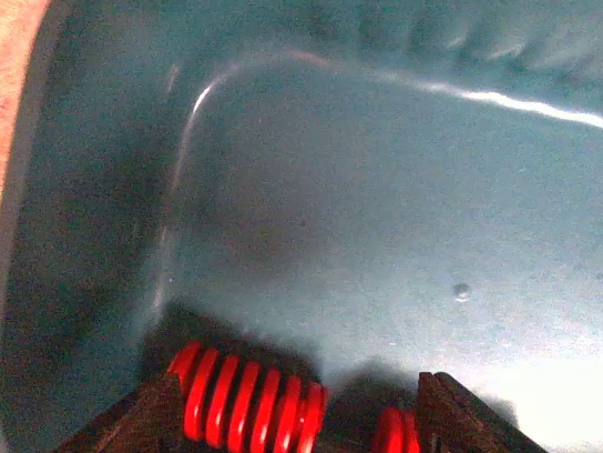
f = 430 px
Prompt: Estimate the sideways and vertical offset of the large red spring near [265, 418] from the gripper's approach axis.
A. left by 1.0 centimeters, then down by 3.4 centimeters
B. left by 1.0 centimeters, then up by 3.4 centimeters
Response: A

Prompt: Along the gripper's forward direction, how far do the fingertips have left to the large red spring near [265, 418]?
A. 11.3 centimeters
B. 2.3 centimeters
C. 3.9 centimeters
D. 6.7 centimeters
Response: B

